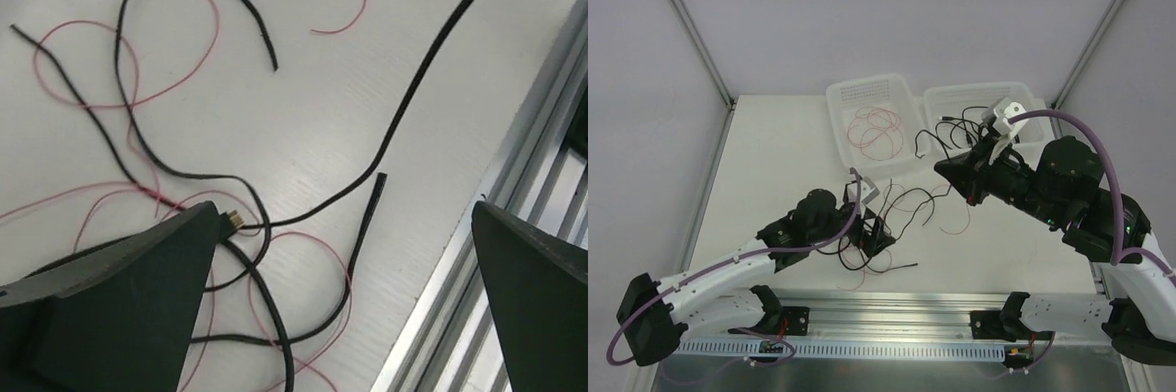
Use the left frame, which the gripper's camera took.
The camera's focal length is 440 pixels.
Question: Sideways distance, fingertips to the rail seen at (568, 88)?
(A) 21.2 centimetres to the right
(B) 21.2 centimetres to the left
Answer: A

